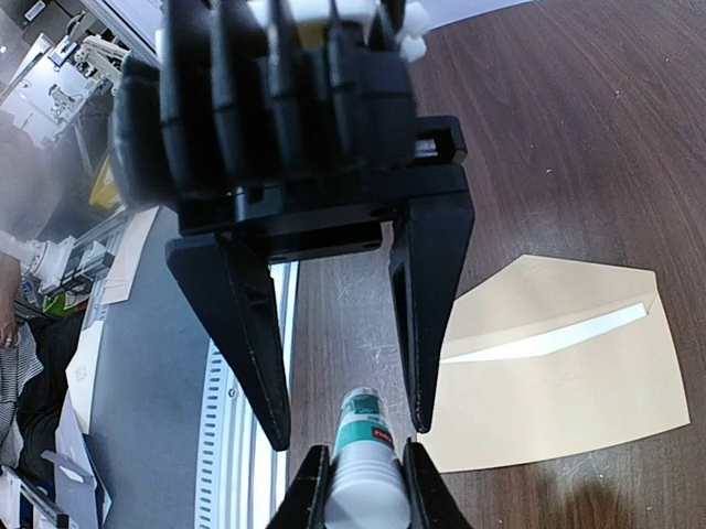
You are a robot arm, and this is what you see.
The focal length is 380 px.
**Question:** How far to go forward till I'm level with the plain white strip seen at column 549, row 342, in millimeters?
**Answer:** Around 157 mm

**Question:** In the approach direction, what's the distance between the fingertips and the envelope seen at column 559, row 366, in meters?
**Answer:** Around 0.140 m

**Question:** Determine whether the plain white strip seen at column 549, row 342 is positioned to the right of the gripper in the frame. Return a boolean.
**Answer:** True

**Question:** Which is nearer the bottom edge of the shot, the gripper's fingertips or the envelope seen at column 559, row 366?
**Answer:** The gripper's fingertips

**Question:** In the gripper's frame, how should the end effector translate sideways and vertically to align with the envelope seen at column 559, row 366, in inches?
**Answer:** 6.1 in right, 3.5 in down

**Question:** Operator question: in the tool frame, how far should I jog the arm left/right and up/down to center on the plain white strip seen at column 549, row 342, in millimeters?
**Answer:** 150 mm right, 79 mm down

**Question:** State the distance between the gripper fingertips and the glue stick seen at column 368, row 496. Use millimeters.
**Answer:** Around 25 mm

